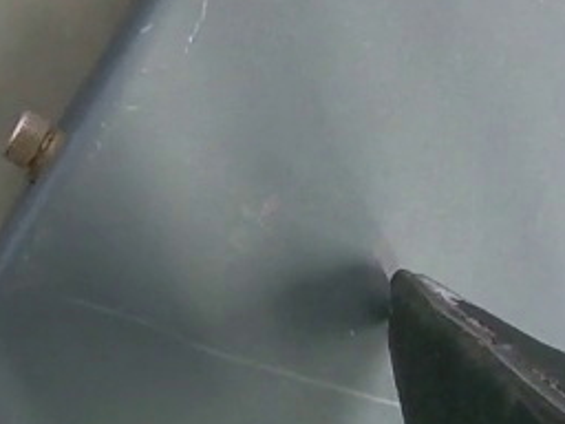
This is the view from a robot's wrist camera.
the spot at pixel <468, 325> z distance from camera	12.4 centimeters
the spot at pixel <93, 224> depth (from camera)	13.5 centimeters
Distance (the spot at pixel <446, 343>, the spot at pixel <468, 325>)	0.5 centimeters
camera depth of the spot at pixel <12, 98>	17.2 centimeters
